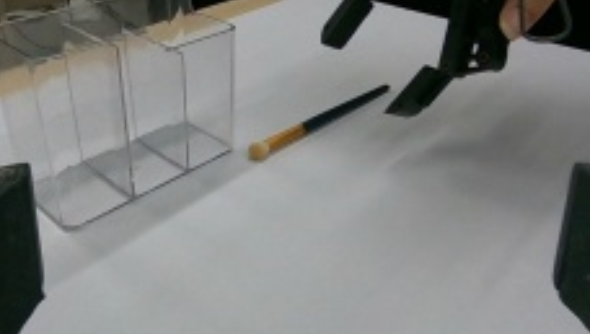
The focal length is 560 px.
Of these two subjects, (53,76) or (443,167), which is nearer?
(53,76)

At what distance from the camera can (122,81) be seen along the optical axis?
0.279 metres

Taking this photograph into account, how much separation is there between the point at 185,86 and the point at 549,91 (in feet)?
1.075

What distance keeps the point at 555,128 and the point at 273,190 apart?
0.233 metres

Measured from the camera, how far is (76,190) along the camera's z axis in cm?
29.1

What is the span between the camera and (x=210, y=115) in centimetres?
34.7

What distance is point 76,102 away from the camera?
267 millimetres

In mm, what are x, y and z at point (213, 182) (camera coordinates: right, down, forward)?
(-51, 10, 349)

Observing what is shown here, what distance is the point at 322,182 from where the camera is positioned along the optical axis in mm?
358

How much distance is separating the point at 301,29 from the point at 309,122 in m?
0.220

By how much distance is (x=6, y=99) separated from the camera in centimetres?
28.4

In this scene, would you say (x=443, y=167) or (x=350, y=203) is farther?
(x=443, y=167)

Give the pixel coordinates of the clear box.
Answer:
[109,102]

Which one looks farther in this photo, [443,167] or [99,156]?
[443,167]

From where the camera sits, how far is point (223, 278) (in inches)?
11.00

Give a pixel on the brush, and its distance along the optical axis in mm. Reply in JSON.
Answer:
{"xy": [319, 122], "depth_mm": 413}

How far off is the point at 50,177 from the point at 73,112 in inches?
1.56

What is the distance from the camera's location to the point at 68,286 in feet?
0.873

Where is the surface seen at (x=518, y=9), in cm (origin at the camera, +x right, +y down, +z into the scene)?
(12.0, -8.5, 30.8)
